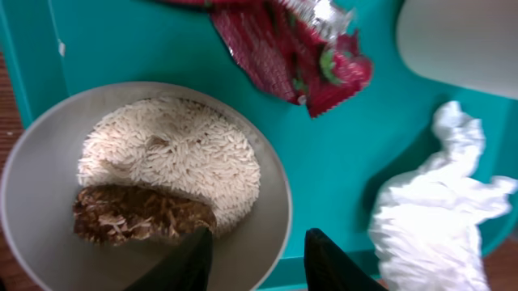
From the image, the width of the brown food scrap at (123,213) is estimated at 3 centimeters.
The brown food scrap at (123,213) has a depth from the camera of 13 centimeters.
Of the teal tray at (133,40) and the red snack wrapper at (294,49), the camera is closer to the red snack wrapper.
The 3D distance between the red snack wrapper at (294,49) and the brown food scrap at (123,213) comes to 11 centimeters.
